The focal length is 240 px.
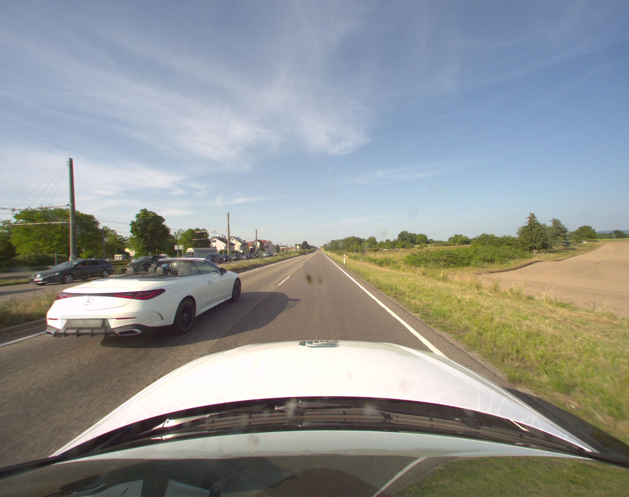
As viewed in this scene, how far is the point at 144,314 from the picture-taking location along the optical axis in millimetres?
3507

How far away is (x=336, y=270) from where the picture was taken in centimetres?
1972

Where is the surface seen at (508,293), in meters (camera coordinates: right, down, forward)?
(6.89, 1.58, 8.60)

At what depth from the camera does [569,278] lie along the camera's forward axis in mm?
16736

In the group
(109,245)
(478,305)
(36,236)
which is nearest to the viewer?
(478,305)

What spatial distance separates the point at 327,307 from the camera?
267 inches

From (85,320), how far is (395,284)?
414 inches

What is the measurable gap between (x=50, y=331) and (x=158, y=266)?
2.48m

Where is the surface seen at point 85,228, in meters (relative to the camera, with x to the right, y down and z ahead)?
(-34.99, -2.97, 37.51)

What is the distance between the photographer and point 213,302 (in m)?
5.82

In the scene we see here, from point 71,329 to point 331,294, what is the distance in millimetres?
6914

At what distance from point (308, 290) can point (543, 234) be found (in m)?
66.6

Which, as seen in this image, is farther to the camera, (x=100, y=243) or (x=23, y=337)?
(x=100, y=243)

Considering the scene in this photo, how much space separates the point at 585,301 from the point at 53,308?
15.0 meters

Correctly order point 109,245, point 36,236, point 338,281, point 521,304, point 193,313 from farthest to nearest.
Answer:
point 109,245 → point 36,236 → point 338,281 → point 521,304 → point 193,313

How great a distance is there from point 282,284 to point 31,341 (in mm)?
9358

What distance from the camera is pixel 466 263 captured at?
24.9m

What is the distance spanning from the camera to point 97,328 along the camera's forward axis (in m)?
2.90

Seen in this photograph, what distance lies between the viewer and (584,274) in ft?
62.6

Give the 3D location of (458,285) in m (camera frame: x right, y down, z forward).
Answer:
(6.79, 1.74, 11.40)

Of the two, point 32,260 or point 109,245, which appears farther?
point 32,260

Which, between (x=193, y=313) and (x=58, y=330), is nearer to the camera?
(x=58, y=330)

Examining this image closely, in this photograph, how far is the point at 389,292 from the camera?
917cm
